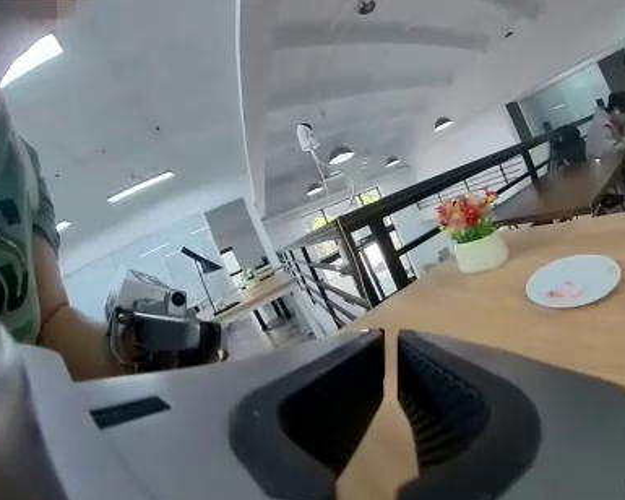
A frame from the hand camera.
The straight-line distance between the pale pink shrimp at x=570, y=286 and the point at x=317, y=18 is 4.0 m.
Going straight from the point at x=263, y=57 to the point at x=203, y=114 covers 3.3 m.
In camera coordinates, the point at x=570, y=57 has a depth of 2.2 m.
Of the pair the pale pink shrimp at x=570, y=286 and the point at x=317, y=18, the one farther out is the point at x=317, y=18.
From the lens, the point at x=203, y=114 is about 4.0 m away.
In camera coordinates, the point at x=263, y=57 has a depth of 1.3 m.
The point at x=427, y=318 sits 0.4 m from the camera.
